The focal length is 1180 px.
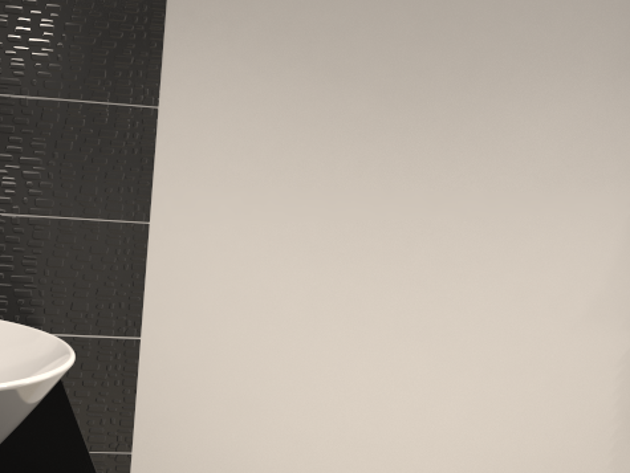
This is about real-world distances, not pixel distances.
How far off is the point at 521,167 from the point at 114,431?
4.04 feet

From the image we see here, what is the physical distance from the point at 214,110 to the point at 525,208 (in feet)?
2.83

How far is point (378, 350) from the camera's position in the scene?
303 centimetres

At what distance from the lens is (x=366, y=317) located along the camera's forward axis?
9.88 feet

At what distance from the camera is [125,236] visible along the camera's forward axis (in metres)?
2.80

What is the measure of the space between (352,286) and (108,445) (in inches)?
28.2

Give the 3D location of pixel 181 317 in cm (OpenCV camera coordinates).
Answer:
(-33, 20, 287)

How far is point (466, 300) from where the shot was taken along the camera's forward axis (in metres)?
3.09

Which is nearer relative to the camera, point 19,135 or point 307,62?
point 19,135

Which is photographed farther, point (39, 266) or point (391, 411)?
point (391, 411)

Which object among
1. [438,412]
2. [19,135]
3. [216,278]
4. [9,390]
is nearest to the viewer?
[9,390]

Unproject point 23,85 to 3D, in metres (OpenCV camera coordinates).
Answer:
(-0.68, -0.35, 2.69)

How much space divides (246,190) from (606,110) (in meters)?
0.99

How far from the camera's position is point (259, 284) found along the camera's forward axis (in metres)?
2.92

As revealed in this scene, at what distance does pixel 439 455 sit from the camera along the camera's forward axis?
3107 mm

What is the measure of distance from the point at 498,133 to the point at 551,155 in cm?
16

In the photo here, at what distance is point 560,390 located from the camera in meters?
3.19

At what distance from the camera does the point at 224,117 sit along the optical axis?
2846 mm

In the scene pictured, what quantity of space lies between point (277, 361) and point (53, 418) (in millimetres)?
1007

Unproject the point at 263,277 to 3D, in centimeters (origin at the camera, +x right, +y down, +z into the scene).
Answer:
(-13, 10, 292)

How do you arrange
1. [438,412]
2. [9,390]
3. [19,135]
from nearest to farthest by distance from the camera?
[9,390] < [19,135] < [438,412]

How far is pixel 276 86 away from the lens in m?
2.88

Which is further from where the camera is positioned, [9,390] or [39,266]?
[39,266]
